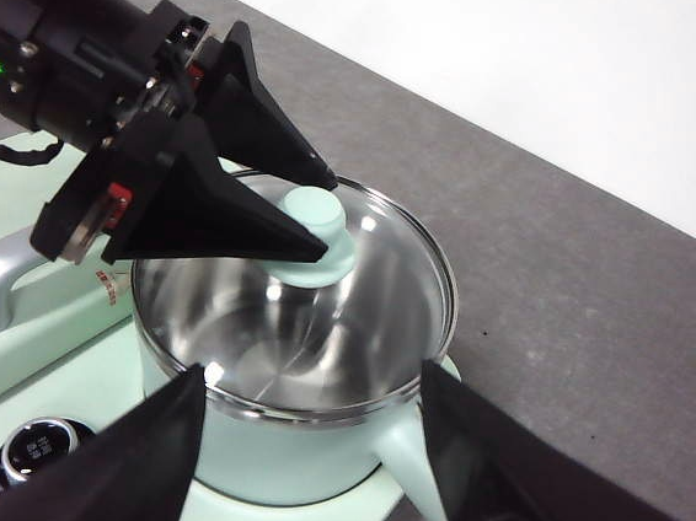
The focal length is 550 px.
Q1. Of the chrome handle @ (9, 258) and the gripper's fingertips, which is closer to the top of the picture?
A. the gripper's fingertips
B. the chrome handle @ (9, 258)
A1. B

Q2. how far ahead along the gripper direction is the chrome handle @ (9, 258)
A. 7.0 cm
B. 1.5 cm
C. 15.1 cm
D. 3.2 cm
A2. C

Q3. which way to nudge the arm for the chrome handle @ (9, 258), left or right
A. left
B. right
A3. A

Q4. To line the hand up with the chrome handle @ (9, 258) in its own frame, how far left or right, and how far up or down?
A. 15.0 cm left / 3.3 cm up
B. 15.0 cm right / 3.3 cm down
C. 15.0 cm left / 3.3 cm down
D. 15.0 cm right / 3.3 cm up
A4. C

